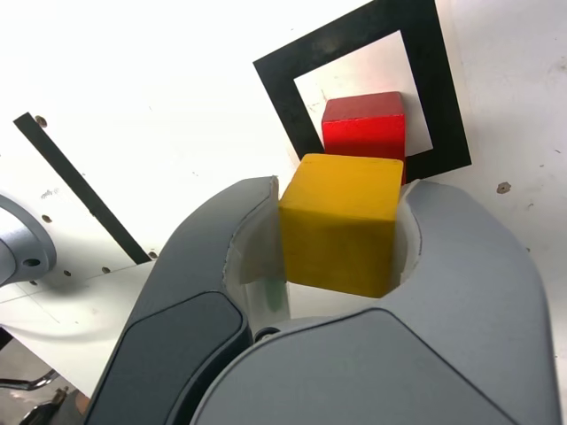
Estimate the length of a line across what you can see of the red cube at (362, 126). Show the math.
Real span ≈ 3.9 cm
Edges: (322, 126), (405, 126)
Apparent span = 405 - 322 = 83 px
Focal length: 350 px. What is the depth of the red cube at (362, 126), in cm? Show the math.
Depth = focal length · real span / apparent span = 350 · 3.9 / 83 = 16.4 cm
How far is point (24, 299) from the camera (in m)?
0.400
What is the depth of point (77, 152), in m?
0.262
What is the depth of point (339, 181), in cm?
12.7
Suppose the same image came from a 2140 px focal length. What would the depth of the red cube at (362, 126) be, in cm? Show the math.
Depth = focal length · real span / apparent span = 2140 · 3.9 / 83 = 100.6 cm
